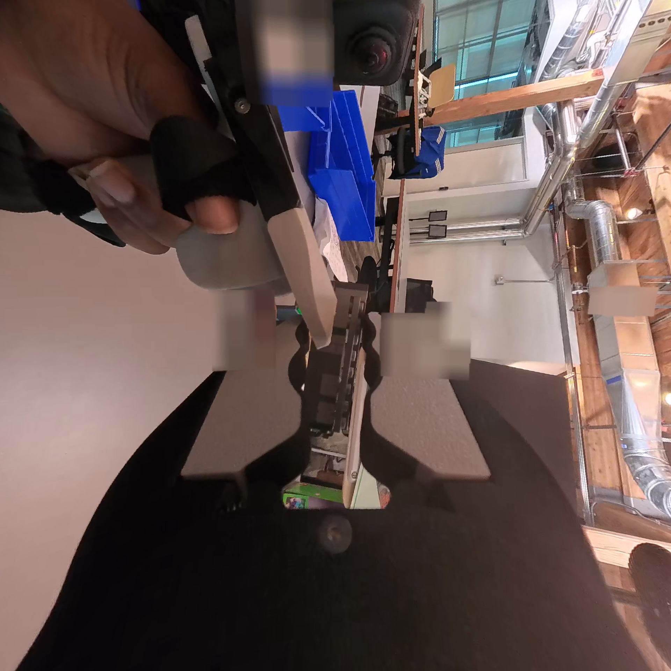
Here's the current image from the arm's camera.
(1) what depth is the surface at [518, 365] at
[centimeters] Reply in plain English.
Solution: From where the picture was taken, the surface at [518, 365] is about 432.3 centimeters away.
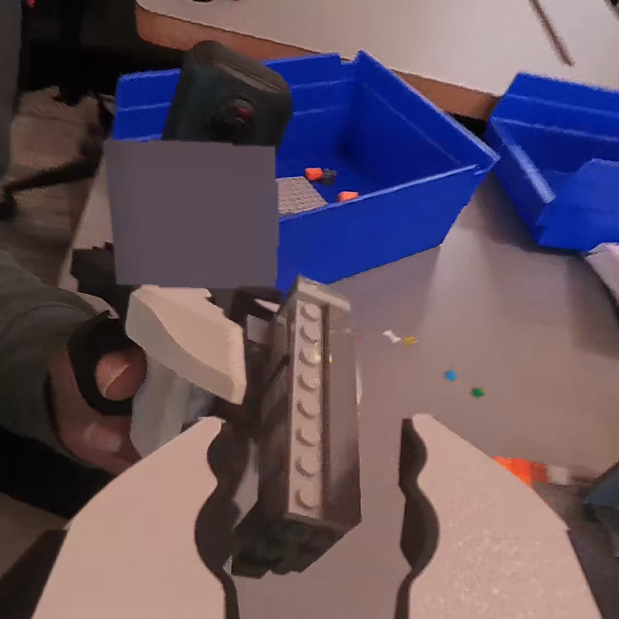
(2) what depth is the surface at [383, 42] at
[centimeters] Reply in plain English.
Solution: From where the picture was taken, the surface at [383, 42] is about 85.8 centimeters away.
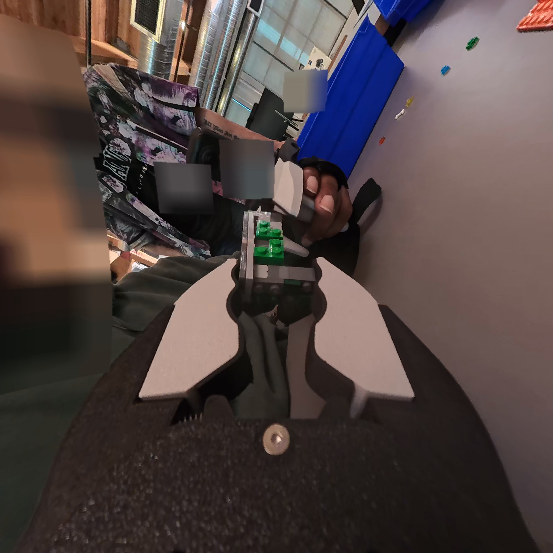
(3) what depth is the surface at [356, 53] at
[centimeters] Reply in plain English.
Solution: From where the picture was taken, the surface at [356, 53] is about 38.4 centimeters away.
